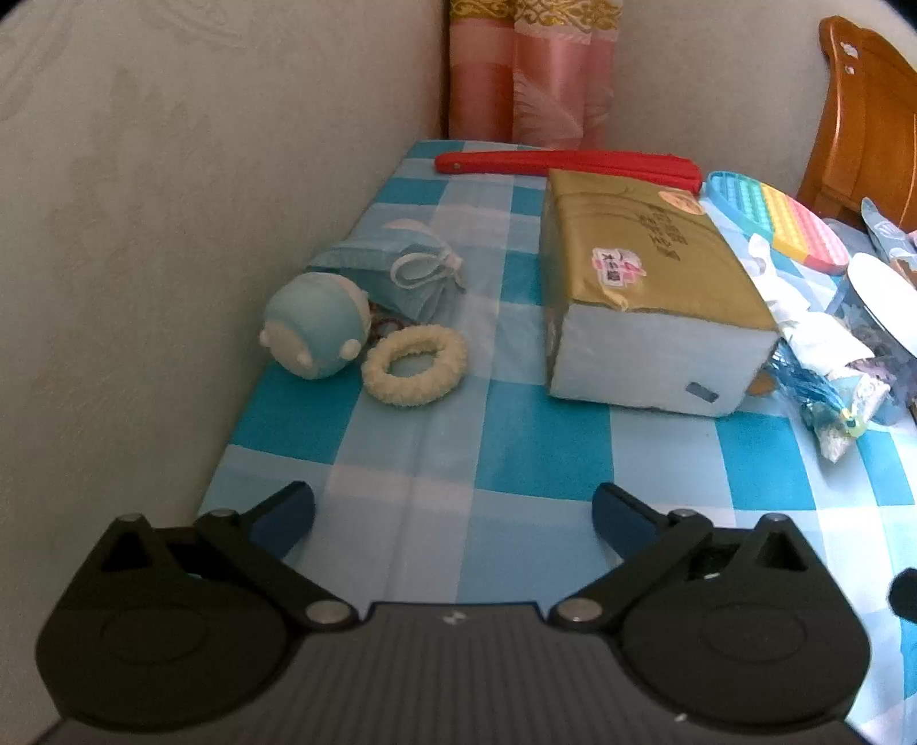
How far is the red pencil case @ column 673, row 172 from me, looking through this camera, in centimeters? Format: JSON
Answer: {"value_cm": 36.8}
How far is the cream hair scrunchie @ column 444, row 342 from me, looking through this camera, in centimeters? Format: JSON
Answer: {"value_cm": 19.5}
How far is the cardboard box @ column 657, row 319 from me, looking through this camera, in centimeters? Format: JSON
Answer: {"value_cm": 14.7}
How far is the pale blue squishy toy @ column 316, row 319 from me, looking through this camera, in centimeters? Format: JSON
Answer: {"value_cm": 17.2}
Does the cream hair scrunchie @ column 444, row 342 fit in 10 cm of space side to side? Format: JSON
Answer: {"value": true}
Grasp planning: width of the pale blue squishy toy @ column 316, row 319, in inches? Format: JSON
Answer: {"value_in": 1.9}
